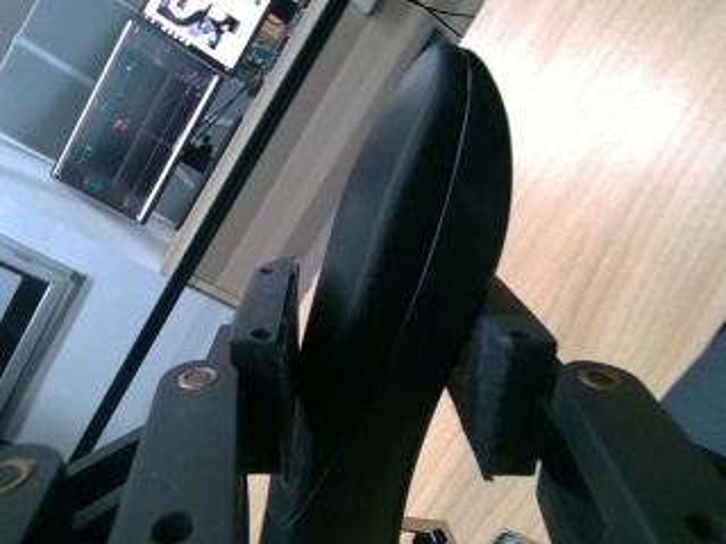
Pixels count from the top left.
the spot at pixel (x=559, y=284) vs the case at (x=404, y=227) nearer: The case at (x=404, y=227).
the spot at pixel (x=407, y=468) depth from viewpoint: 87 mm.
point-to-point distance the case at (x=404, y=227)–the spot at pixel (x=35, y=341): 1511 mm.
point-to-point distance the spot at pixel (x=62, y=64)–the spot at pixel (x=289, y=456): 2168 mm.
